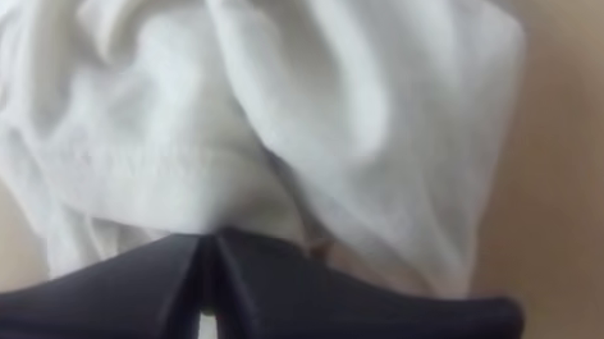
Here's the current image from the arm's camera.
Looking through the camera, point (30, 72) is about 12 cm away.
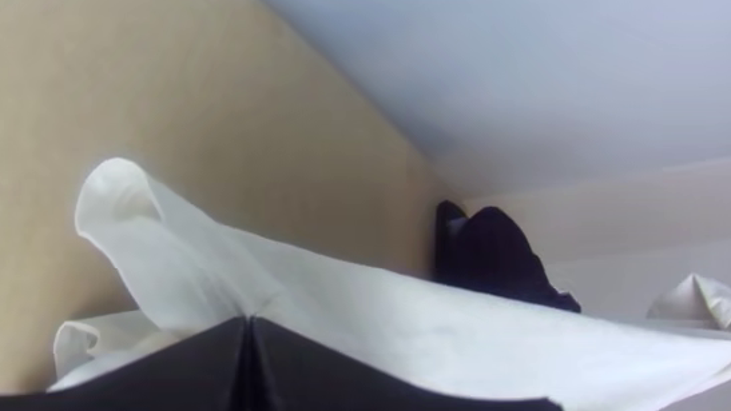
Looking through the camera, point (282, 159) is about 35 cm away.
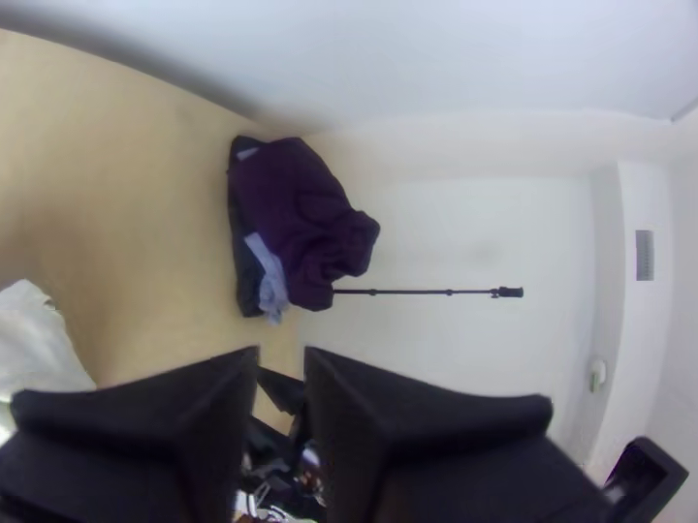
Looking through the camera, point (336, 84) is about 66 cm away.
